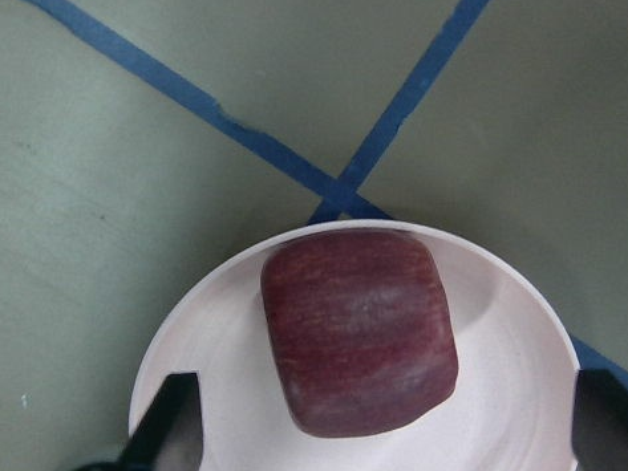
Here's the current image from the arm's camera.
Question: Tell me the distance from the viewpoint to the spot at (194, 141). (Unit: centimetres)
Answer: About 21.2 cm.

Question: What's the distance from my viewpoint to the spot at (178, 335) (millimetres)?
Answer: About 220 mm.

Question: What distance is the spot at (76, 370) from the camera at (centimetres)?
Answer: About 23.6 cm.

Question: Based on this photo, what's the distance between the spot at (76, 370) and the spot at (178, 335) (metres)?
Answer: About 0.048 m.

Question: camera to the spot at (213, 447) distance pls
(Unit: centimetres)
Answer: About 24.0 cm.

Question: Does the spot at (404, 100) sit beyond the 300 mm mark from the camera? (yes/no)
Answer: No.

